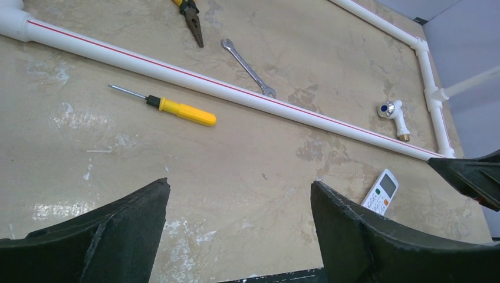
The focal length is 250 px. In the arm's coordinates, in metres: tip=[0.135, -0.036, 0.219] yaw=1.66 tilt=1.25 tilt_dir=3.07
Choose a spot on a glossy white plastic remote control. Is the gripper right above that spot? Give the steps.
Glossy white plastic remote control: pixel (379, 197)
Going straight down, the gripper lands at: (177, 215)
Offset right in the picture ≈ 0.360 m
Offset up in the picture ≈ 0.045 m
Picture right, in the arm's axes = (cos(yaw), sin(yaw)) = (cos(1.66), sin(1.66)) = (-0.089, 0.996)
Picture up, in the arm's axes = (-sin(yaw), cos(yaw)) = (-0.996, -0.089)
Move = offset right × picture right + offset up × picture up = 0.360 × (-0.089, 0.996) + 0.045 × (-0.996, -0.089) = (-0.077, 0.355) m
Target = tip + move = (0.135, -0.036) + (-0.077, 0.355) = (0.058, 0.319) m
Distance to move = √((-0.077)² + 0.355²) = 0.363 m
Lined up (within 0.02 m)? 0.363 ≥ 0.02, so no
